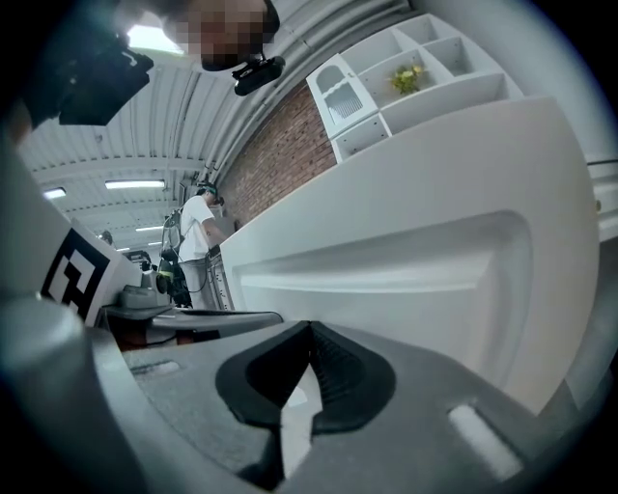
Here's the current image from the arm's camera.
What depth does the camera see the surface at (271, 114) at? Maybe 141.5cm.
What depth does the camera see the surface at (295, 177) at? Maybe 130.1cm.
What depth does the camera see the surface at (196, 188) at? Maybe 264.2cm.
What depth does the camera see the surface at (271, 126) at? Maybe 143.5cm.
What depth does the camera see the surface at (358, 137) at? Maybe 66.6cm.
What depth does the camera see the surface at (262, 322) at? Maybe 11.3cm.
